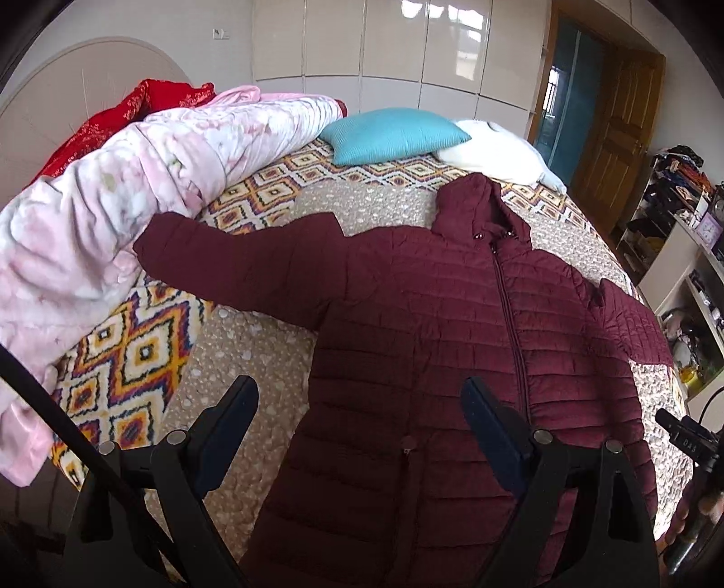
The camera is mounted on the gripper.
Q1. Is the surface at column 223, row 267 located more distant from the camera compared to the surface at column 437, row 386? (Y/N)
A1. Y.

Q2. Is the surface at column 155, row 396 located more distant from the camera compared to the surface at column 500, row 89? (Y/N)
A2. N.

Q3. Is the surface at column 373, row 308 located more distant from the camera compared to the surface at column 571, row 187? (Y/N)
A3. N.

Q4. Find the depth of the surface at column 246, row 93.
A4. 58.4 centimeters.

Q5. Taking depth into account, what's the distance between the surface at column 571, row 187 and the surface at column 223, row 267?
A5. 350.0 centimeters.

Q6. From the surface at column 437, row 386, how far is the surface at column 246, row 93?
A6. 85.5 centimeters.

